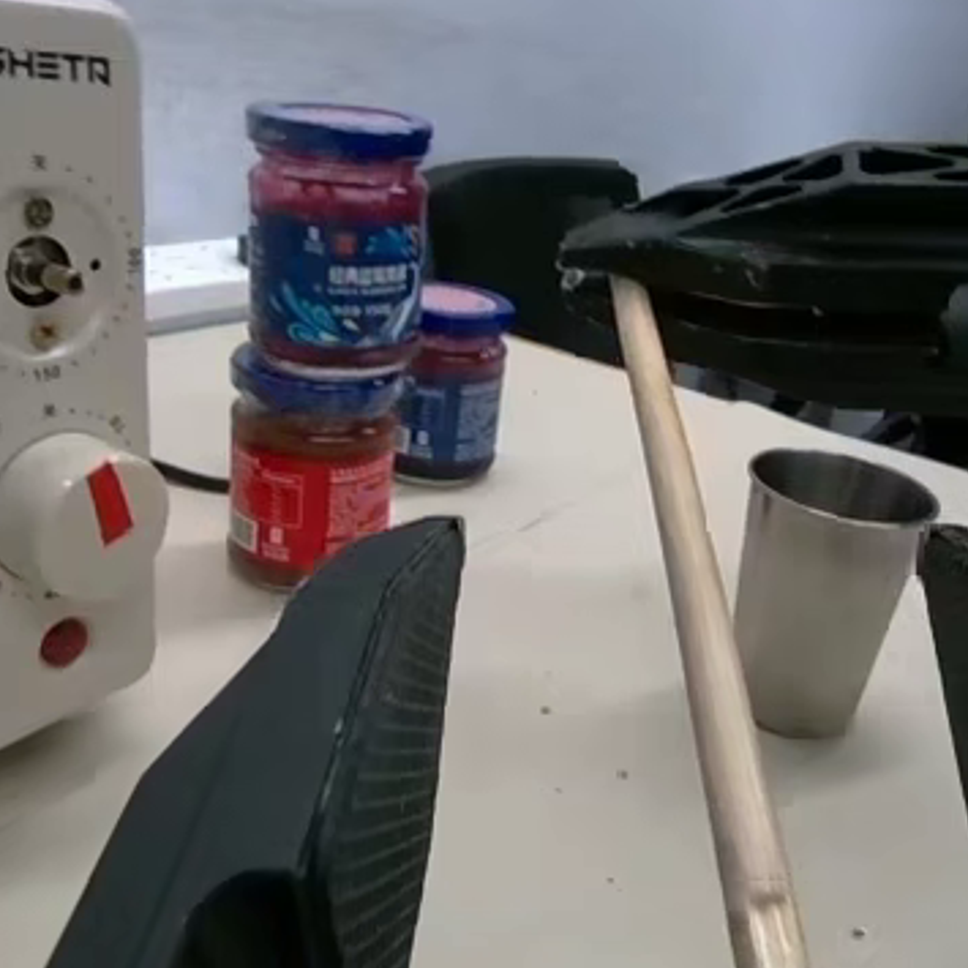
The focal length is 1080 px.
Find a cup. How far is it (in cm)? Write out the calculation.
Location: (824, 587)
Endpoints: (817, 737), (846, 455)
Size in the image = √((846 - 817)² + (737 - 455)²) = 283 px
Physical size ≈ 9.7 cm
Distance from the camera = focal length × physical size / size in the image = 1080 × 9.7 / 283 = 37.0 cm
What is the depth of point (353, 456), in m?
0.383
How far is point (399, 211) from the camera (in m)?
0.354
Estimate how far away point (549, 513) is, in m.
0.497
